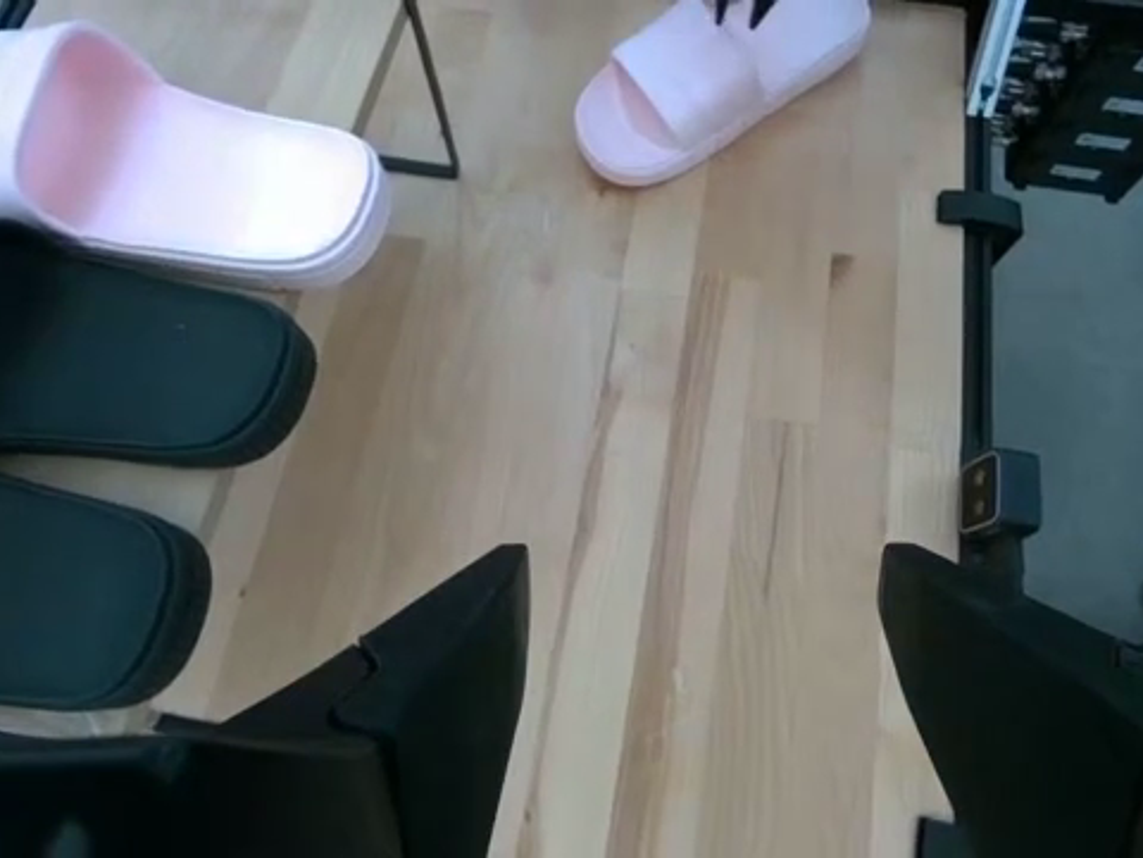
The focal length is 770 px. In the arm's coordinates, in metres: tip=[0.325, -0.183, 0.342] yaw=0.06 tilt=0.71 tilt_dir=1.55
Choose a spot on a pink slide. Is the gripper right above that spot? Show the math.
Pink slide: pixel (34, 129)
Spot straight below the gripper: (610, 685)
Gap right in the image ≈ -0.255 m
Gap up in the image ≈ 0.214 m
Image right, in the arm's axes = (cos(yaw), sin(yaw)) = (cos(0.06), sin(0.06)) = (0.998, 0.060)
Image up, in the arm's axes = (-sin(yaw), cos(yaw)) = (-0.060, 0.998)
Move = gap right × image right + gap up × image up = -0.255 × (0.998, 0.060) + 0.214 × (-0.060, 0.998) = (-0.267, 0.198) m
Goal = tip + move = (0.325, -0.183) + (-0.267, 0.198) = (0.058, 0.015) m
Length of the move = √((-0.267)² + 0.198²) = 0.332 m
Lined up (within 0.02 m)? 0.332 ≥ 0.02, so no
